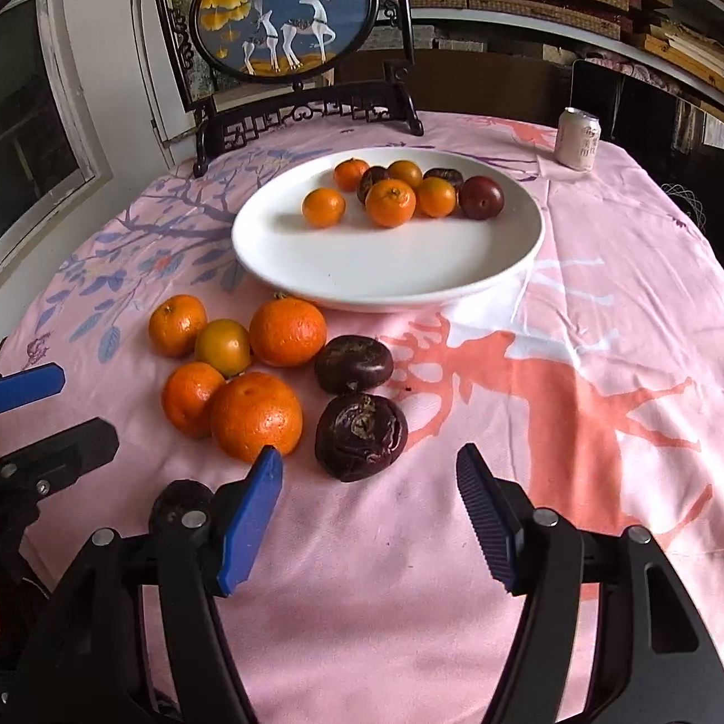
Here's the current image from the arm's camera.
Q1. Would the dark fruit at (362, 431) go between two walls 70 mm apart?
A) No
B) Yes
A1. B

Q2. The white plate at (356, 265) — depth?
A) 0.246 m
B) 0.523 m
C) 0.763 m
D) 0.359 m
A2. A

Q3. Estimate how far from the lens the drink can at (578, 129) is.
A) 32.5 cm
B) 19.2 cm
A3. A

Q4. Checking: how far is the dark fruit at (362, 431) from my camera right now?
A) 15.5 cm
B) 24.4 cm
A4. A

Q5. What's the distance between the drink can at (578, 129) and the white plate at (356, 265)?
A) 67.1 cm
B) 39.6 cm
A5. B

